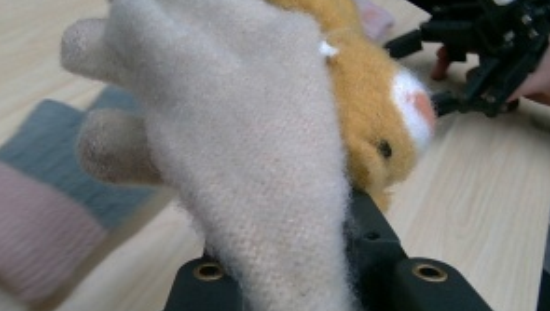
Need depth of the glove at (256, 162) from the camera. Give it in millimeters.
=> 83 mm.
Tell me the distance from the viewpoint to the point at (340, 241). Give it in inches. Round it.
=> 3 in.
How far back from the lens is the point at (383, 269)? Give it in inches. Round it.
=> 3 in.
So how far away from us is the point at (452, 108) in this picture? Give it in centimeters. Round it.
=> 36 cm.
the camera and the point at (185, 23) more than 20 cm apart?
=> No.
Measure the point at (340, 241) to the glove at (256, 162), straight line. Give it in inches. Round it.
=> 1 in.
